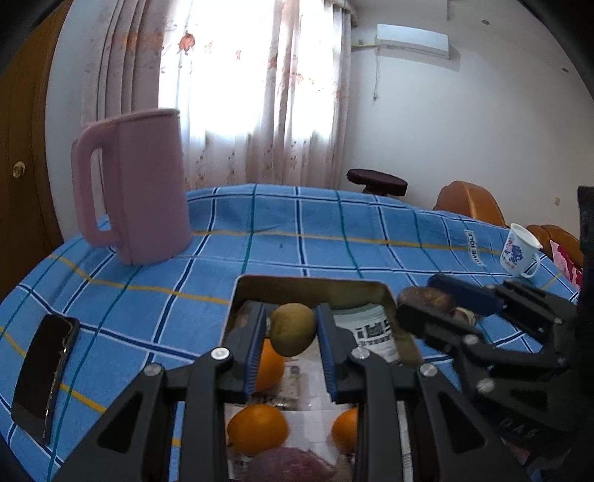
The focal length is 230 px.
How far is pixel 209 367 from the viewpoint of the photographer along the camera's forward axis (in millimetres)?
69

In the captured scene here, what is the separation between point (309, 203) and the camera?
0.395m

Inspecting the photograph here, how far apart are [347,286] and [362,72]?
271.8 centimetres

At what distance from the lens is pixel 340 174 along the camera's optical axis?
2.398 metres

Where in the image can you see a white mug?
[520,250]

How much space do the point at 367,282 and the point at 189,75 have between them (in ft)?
3.391

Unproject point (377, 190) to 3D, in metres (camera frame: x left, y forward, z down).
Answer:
(-0.797, 1.925, -0.585)

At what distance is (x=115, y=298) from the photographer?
210 millimetres

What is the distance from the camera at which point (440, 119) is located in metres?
1.674

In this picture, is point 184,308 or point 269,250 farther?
point 269,250

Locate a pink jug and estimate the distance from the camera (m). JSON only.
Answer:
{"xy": [137, 189], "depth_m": 0.236}

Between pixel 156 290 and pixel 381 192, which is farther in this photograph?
pixel 381 192

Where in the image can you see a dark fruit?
(288,464)

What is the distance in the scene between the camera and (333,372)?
0.072 meters

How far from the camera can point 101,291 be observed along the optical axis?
21.4cm

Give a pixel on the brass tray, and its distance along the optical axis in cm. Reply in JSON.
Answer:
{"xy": [312, 287], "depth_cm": 21.8}

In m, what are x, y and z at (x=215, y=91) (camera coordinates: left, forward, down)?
(0.363, 0.850, -0.790)

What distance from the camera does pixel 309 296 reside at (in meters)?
0.225

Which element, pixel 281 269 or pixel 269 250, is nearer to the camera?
pixel 281 269

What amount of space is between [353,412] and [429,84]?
276.0cm

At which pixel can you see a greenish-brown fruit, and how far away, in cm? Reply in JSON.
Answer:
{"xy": [292, 334], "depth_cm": 10.5}

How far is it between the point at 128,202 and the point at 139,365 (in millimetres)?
201

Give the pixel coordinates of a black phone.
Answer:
(43,375)
